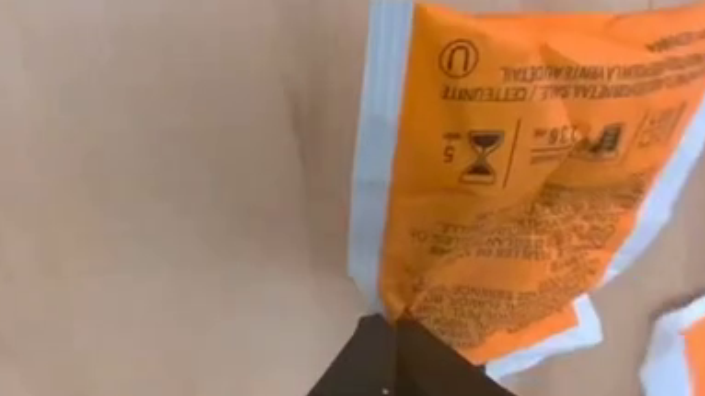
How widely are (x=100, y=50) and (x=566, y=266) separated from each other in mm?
93

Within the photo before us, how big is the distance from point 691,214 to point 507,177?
7.1 cm

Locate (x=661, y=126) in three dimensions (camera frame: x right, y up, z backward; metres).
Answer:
(0.048, 0.011, -0.094)

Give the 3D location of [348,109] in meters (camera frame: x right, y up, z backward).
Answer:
(-0.001, 0.017, -0.119)

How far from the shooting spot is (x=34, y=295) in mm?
120

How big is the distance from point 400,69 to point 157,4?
0.179 ft

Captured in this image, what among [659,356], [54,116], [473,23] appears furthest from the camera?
[659,356]

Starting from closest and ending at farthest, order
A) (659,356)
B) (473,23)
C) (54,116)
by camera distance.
(473,23) < (54,116) < (659,356)

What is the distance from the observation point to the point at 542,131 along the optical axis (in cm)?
8.5

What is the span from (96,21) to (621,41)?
0.285 ft

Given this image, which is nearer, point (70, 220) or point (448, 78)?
point (448, 78)

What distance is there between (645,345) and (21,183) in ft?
0.472

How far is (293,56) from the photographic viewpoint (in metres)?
0.115

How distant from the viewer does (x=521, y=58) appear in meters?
0.077

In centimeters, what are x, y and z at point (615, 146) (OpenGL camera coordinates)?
(3.9, 0.8, -9.1)

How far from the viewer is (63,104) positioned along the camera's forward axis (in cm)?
11.1

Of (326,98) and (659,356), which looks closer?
(326,98)

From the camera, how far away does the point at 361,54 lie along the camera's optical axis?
0.117 metres

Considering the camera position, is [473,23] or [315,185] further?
[315,185]

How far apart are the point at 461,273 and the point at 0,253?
0.297 ft

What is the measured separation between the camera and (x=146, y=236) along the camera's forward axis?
0.395 feet

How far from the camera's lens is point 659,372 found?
0.480ft

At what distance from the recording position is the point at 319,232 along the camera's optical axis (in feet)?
0.411
